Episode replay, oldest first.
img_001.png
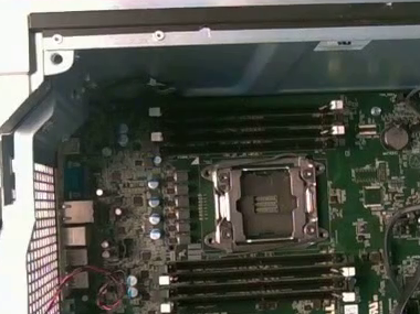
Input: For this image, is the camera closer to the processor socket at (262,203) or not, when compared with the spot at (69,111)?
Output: no
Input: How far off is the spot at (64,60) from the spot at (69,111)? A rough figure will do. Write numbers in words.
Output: fifty-nine millimetres
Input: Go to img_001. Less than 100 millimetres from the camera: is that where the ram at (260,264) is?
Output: no
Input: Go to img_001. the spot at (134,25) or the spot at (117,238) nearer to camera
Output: the spot at (134,25)
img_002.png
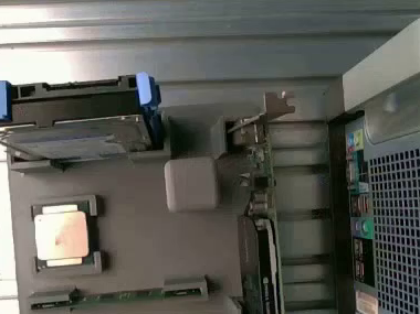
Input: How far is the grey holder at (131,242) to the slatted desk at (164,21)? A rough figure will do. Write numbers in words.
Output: two hundred millimetres
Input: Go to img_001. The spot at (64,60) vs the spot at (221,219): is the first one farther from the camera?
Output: no
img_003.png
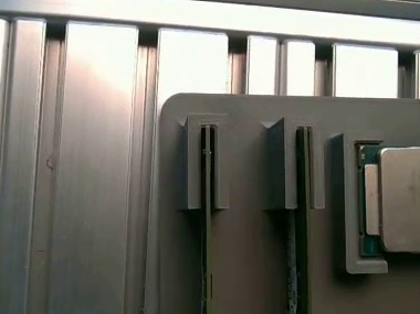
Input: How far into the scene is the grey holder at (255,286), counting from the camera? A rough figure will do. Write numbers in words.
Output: one hundred seventy-seven millimetres
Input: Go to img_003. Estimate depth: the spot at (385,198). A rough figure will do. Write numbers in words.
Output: one hundred seventy-six millimetres
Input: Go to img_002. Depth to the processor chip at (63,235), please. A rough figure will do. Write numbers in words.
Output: three hundred forty-six millimetres
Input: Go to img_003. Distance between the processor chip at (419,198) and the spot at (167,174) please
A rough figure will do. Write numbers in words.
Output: one hundred two millimetres
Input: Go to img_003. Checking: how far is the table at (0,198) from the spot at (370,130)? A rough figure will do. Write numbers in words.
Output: one hundred sixty-two millimetres
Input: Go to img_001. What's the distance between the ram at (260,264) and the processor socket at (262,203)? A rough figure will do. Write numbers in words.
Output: fifty millimetres
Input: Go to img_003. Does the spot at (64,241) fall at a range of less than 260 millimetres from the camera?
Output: yes
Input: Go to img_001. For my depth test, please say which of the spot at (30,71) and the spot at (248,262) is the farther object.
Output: the spot at (248,262)
